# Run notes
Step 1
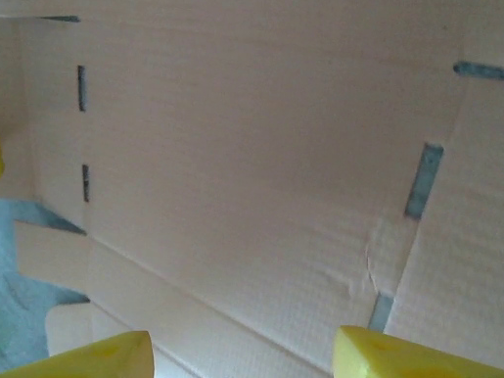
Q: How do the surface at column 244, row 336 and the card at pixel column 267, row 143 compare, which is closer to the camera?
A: the card at pixel column 267, row 143
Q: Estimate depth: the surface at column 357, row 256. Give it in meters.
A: 0.116 meters
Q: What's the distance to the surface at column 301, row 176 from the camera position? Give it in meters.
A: 0.121 meters
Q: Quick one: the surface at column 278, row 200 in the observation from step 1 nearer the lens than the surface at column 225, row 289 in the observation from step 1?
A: yes
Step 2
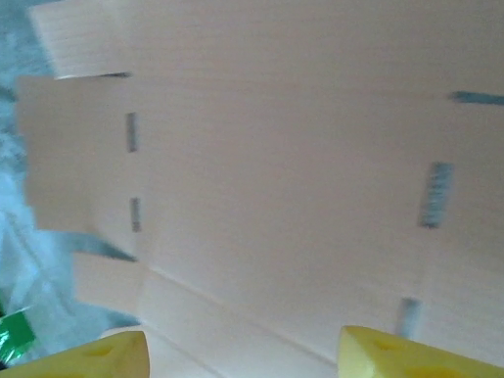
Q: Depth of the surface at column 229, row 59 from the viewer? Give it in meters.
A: 0.151 meters
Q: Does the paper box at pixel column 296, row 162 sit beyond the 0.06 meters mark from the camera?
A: yes
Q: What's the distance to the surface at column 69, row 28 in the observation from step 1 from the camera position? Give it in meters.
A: 0.167 meters
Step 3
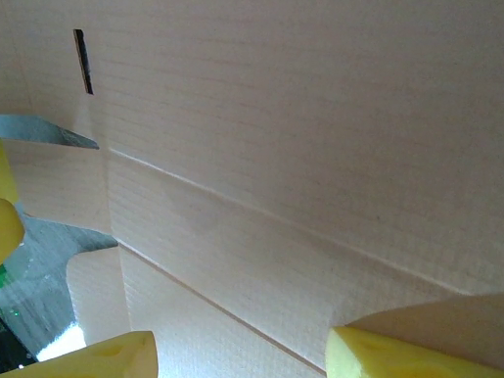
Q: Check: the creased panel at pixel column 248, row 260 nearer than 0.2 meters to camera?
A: yes
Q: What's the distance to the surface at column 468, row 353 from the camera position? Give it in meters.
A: 0.074 meters
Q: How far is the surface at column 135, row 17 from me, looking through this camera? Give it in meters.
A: 0.103 meters
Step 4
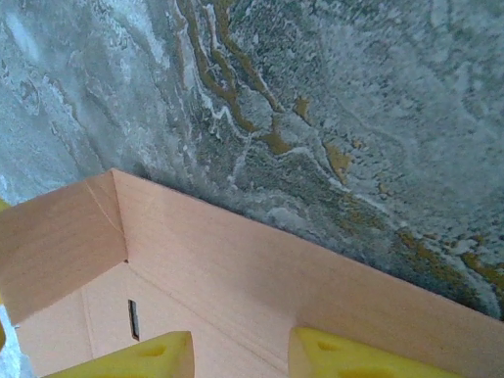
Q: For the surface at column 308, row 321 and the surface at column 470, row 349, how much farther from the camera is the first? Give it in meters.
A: 0.025 meters
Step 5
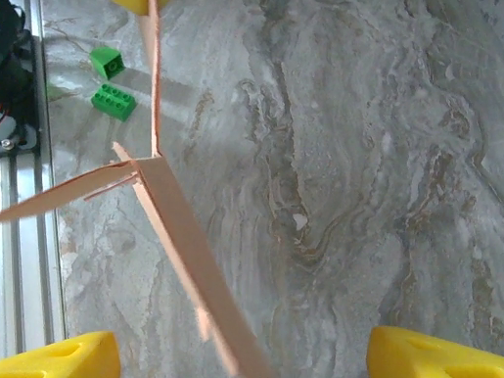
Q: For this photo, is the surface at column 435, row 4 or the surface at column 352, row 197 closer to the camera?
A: the surface at column 352, row 197
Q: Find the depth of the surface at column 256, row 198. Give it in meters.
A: 0.492 meters
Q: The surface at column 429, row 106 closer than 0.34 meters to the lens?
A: no
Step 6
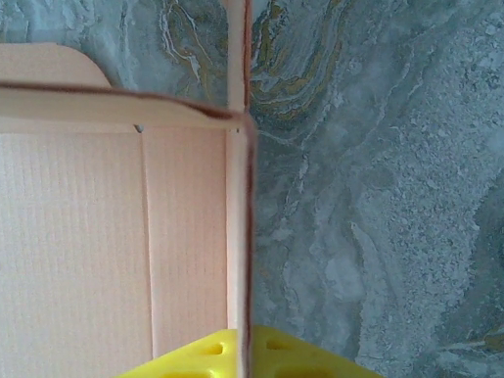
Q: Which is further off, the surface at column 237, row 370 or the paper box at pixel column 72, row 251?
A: the paper box at pixel column 72, row 251
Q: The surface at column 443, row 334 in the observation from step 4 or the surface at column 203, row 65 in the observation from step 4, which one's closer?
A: the surface at column 443, row 334 in the observation from step 4
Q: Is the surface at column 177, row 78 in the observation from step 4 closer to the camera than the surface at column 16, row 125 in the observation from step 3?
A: yes
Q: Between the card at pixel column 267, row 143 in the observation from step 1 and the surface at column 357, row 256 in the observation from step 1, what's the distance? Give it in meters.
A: 0.045 meters
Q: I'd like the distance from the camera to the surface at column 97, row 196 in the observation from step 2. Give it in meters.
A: 0.232 meters
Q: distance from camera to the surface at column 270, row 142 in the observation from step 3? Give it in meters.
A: 0.088 meters
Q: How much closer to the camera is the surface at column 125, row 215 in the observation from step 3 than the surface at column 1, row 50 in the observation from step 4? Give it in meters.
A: 0.041 meters
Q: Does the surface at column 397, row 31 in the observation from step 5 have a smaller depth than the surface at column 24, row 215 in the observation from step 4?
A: no
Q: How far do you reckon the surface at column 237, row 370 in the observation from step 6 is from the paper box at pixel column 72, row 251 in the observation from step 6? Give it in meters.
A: 0.135 meters
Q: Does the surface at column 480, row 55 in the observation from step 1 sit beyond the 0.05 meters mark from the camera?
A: yes
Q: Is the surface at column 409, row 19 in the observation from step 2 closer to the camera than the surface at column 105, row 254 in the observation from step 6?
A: yes
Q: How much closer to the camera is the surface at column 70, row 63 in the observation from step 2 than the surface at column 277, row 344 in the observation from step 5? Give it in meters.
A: 0.205 meters
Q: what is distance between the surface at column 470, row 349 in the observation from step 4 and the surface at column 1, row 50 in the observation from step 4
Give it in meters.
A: 0.220 meters
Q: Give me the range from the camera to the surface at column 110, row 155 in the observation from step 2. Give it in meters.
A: 0.215 meters
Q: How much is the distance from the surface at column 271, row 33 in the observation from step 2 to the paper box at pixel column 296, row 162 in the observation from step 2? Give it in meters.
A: 0.047 meters
